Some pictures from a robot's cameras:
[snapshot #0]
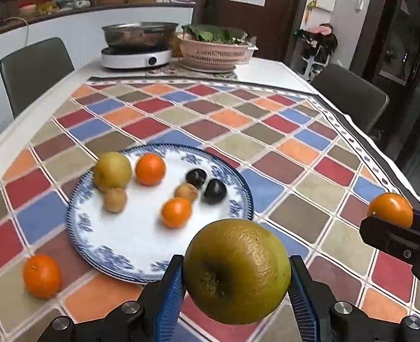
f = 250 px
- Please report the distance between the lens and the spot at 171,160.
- About 34.5 centimeters.
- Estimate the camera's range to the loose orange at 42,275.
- About 16.6 centimeters.
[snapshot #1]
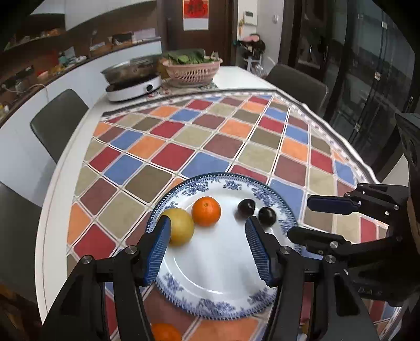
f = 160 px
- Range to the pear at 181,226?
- About 18.0 centimeters.
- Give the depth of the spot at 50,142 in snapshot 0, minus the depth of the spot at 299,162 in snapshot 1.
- 6.8 centimeters.
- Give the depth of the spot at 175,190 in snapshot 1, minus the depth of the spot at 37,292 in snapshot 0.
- 8.5 centimeters.
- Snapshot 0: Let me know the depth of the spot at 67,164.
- About 33.2 centimeters.
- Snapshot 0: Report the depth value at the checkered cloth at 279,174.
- About 35.9 centimeters.
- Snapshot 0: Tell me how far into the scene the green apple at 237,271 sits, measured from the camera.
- About 8.4 centimeters.
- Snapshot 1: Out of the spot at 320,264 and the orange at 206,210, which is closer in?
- The spot at 320,264.
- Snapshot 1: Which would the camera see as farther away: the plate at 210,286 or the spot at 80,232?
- The spot at 80,232.
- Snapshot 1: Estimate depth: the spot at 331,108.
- About 102.9 centimeters.
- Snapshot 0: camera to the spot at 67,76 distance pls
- About 69.3 centimeters.
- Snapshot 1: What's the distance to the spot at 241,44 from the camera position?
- About 145.4 centimeters.
